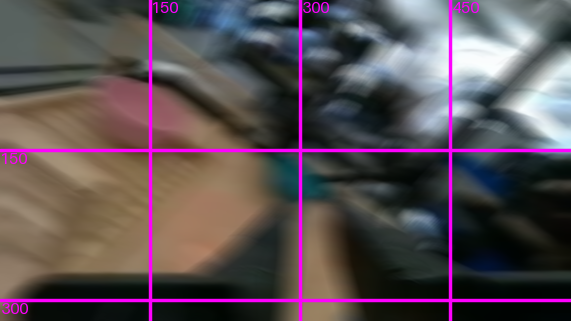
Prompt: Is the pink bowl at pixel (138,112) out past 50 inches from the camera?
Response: no

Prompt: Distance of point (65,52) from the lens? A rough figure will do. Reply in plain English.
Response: Point (65,52) appears at a camera distance of 84 inches.

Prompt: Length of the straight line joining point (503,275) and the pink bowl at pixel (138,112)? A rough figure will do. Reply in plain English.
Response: Between point (503,275) and the pink bowl at pixel (138,112), the distance is 23 inches.

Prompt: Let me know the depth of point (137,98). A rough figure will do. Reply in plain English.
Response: The depth of point (137,98) is 21 inches.

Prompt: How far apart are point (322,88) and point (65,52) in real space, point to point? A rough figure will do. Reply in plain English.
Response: The vector from point (322,88) to point (65,52) has a length of 91 inches.

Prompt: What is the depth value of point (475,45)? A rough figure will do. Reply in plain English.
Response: The camera's distance to point (475,45) comes out to 142 inches.

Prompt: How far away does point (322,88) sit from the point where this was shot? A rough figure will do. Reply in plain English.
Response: In this image, the depth of point (322,88) is roughly 30 inches.

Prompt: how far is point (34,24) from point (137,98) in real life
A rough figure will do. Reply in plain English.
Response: Between point (137,98) and point (34,24), the distance is 98 inches.

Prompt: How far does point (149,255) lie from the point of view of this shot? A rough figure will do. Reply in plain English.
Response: The distance from the camera to point (149,255) is 14 inches.

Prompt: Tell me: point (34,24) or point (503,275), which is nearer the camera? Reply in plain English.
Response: Looking at point (34,24) and point (503,275), what sits nearer the lens is point (503,275).

